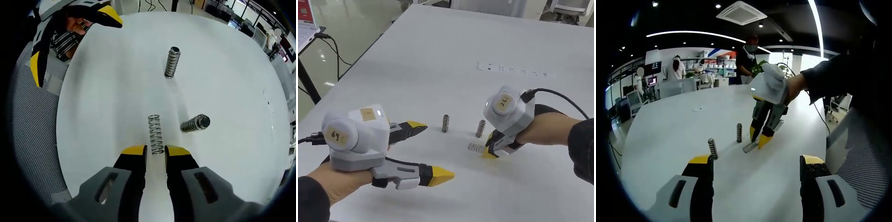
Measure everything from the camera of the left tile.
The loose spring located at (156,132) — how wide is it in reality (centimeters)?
About 1.5 cm.

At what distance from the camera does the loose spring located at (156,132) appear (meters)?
About 0.126 m.

